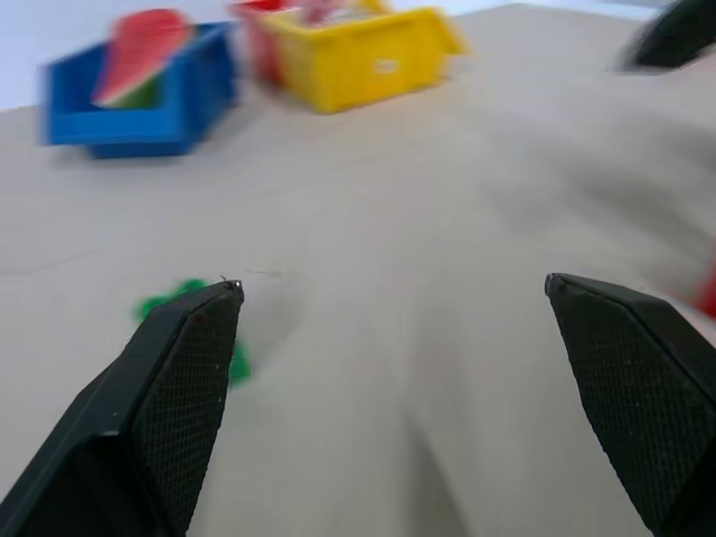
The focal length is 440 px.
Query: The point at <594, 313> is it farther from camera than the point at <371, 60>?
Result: No
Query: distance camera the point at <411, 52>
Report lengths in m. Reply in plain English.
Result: The camera is 0.414 m from the point at <411, 52>.
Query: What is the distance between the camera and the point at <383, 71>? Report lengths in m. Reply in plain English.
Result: 0.413 m or so.
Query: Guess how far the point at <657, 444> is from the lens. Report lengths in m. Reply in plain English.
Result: Maybe 0.065 m.
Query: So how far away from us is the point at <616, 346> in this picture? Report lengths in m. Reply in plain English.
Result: About 0.076 m.
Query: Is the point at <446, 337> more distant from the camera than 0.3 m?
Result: No
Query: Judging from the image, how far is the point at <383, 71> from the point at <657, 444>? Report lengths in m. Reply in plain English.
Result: That's roughly 0.409 m.
